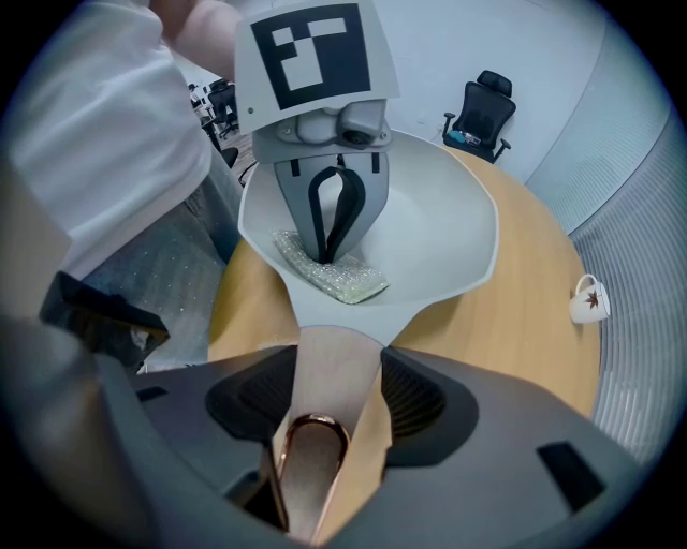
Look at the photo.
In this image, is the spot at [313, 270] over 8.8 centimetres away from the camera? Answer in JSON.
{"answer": true}
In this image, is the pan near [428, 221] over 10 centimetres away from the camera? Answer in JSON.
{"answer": true}
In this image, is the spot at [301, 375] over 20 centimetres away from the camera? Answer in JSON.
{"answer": false}
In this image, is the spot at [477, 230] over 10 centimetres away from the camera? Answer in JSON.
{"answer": true}
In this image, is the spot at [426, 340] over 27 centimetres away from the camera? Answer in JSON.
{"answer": false}
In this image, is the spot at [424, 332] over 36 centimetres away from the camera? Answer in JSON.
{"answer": false}
